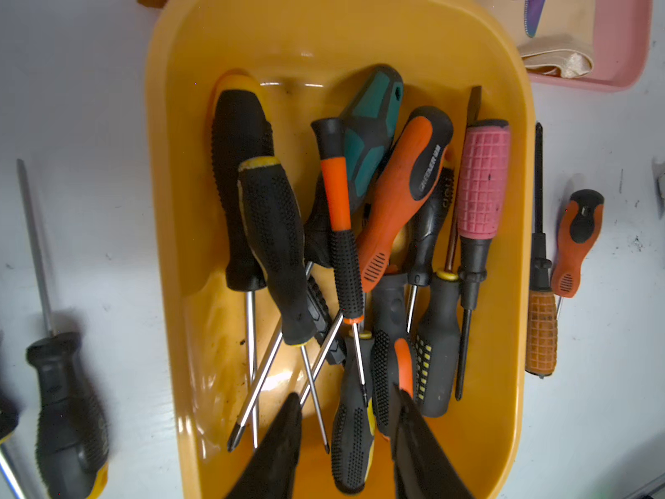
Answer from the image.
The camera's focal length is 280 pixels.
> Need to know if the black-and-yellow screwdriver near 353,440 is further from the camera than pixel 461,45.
Yes
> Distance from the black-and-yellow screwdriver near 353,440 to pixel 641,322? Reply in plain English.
Roughly 13.4 inches.
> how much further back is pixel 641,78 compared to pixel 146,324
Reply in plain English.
3.3 inches behind.
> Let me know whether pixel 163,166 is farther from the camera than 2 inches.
Yes
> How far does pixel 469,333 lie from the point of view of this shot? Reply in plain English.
I'd estimate 6.5 inches.
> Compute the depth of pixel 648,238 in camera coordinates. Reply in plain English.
Approximately 10.5 inches.
